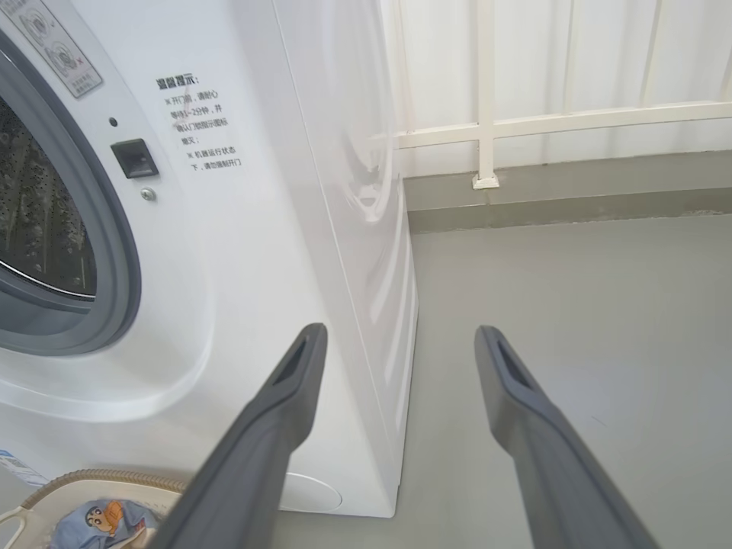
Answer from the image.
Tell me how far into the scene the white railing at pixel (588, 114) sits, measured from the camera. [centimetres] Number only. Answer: 83.9
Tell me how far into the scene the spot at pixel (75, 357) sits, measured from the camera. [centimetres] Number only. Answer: 37.1
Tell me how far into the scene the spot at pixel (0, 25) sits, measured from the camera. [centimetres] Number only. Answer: 19.1
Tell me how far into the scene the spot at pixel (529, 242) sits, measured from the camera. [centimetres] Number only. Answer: 89.4
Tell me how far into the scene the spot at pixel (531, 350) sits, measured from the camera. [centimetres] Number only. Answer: 62.0
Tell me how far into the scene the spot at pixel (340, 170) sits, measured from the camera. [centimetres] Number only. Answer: 28.6
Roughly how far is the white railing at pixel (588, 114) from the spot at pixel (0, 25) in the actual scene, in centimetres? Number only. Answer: 99.0
